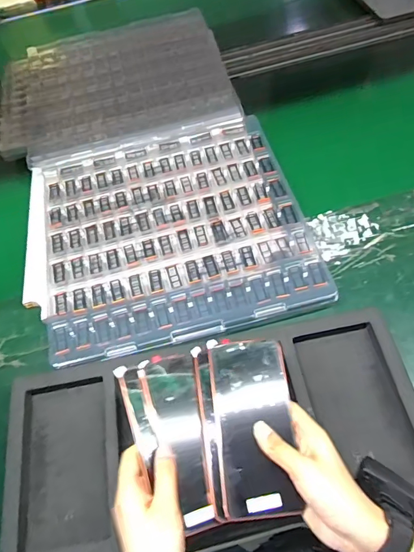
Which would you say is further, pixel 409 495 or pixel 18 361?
pixel 18 361

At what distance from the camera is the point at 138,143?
776mm

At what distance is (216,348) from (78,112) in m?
0.589

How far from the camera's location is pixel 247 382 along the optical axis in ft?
1.493

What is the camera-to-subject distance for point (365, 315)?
1.851 feet

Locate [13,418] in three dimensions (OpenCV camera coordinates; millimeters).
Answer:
(-241, 177, 531)

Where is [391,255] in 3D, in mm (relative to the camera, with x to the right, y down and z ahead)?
(272, -31, 632)

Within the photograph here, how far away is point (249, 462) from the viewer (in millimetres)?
419

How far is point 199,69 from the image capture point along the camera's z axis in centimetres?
86.1

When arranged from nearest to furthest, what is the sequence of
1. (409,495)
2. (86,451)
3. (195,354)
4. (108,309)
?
(409,495) < (195,354) < (86,451) < (108,309)

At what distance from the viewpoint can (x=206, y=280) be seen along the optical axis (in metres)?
0.608

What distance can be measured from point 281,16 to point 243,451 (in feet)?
4.384

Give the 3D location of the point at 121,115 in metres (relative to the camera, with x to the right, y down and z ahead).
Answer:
(-0.161, -0.302, 0.801)

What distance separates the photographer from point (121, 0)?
1306 mm

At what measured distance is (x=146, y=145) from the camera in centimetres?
77.2

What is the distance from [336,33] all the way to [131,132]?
0.549 meters

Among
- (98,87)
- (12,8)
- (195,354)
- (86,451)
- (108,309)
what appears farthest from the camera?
(12,8)

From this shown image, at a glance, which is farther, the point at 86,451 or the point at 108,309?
the point at 108,309

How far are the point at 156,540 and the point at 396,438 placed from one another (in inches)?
11.59

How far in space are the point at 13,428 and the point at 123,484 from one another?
20.3 cm

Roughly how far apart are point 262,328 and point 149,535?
0.275 m

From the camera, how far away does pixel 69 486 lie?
20.29 inches

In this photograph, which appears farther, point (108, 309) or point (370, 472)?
point (108, 309)
